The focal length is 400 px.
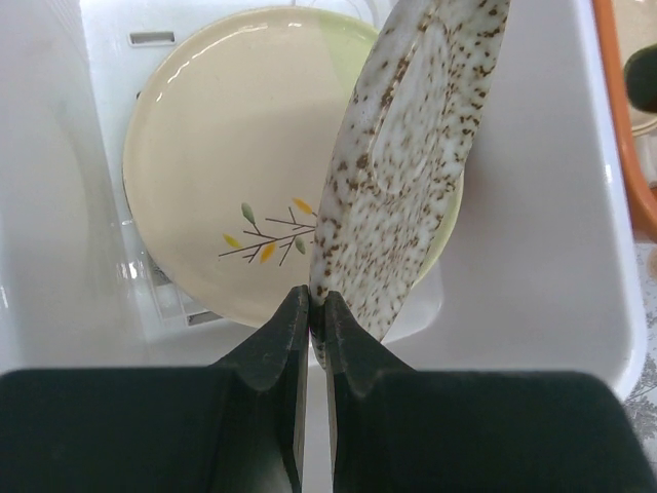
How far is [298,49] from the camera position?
0.26 meters

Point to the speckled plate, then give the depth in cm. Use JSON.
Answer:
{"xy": [411, 154], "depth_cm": 15.8}

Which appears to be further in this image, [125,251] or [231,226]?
[125,251]

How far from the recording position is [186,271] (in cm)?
23.2

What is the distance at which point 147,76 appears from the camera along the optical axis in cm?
27.4

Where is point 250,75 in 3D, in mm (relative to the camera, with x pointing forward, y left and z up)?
(248, 43, 108)

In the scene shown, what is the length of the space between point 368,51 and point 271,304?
0.573 ft

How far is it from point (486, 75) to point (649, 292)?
0.41 m

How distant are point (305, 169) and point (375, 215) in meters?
0.10

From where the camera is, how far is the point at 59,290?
16.8 centimetres

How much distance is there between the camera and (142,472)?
0.094 ft

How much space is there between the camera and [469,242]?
29.0 cm

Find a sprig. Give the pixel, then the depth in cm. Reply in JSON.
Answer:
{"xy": [268, 252], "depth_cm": 23.9}

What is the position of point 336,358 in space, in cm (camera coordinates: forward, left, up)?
(9.1, -0.4, -2.4)

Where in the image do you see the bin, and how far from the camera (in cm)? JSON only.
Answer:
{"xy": [534, 257], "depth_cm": 23.9}

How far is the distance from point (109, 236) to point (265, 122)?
0.12 metres

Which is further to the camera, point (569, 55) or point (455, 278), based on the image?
point (455, 278)

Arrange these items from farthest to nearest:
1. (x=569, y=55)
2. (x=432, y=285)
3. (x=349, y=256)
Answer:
(x=432, y=285) → (x=569, y=55) → (x=349, y=256)

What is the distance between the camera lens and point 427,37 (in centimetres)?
13.0

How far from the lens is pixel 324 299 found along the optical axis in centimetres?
13.1
